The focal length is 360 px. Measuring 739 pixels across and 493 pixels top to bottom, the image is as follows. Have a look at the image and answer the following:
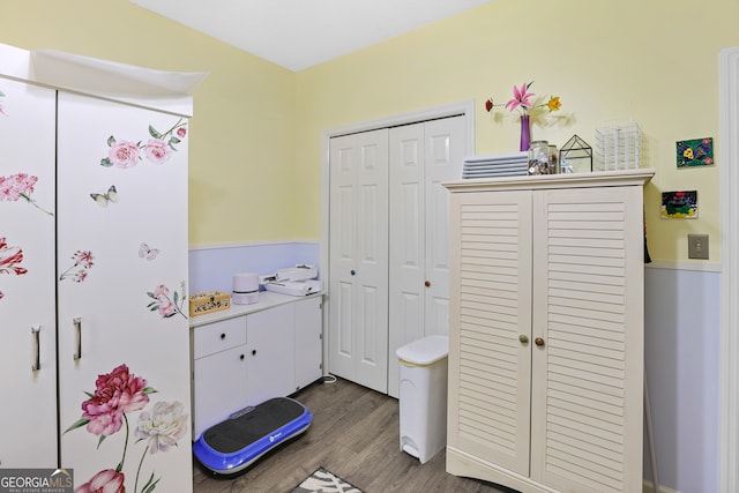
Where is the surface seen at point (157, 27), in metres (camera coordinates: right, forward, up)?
(-1.41, 2.37, 1.46)

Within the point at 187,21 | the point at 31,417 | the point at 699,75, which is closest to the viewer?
the point at 31,417

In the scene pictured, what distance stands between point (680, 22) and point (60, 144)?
9.05ft

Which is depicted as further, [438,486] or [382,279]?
[382,279]

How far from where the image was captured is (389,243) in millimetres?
2771

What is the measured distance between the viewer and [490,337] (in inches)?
72.0

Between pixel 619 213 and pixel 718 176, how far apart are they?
1.95ft

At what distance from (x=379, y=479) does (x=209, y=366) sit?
1.18 meters

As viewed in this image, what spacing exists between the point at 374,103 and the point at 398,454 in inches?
97.0

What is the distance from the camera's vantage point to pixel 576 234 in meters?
1.59

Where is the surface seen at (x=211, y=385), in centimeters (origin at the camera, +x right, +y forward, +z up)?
(-97, 218, -85)

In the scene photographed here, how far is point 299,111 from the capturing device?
330cm

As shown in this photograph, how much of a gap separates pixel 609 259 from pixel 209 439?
2247mm

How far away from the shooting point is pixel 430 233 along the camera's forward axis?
2557mm

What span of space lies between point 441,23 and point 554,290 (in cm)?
194

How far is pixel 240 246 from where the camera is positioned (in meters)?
2.88

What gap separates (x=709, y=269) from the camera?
5.39ft

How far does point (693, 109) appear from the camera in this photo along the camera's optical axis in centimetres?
167

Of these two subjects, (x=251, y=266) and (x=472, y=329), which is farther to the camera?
(x=251, y=266)

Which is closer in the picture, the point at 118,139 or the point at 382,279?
the point at 118,139

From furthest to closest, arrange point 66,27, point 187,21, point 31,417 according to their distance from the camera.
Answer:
point 187,21 > point 66,27 > point 31,417

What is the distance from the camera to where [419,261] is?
2.62 m

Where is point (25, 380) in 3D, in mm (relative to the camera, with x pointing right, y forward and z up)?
(-1261, 1308, -492)
